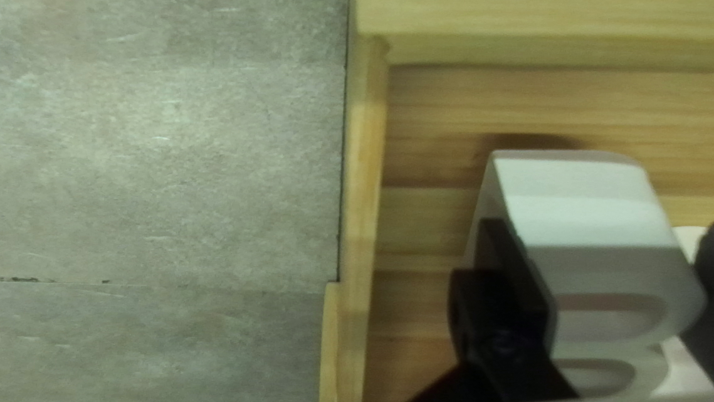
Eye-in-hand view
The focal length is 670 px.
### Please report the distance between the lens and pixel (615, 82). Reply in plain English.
Roughly 18.4 cm from the viewpoint.

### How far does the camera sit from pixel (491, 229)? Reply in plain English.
Its depth is about 14.7 cm.

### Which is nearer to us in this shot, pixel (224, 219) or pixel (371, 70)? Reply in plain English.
Pixel (371, 70), by the look of it.

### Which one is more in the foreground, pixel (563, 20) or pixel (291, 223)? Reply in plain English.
Pixel (563, 20), by the look of it.

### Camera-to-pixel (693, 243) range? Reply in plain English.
Somewhere near 21.9 cm.

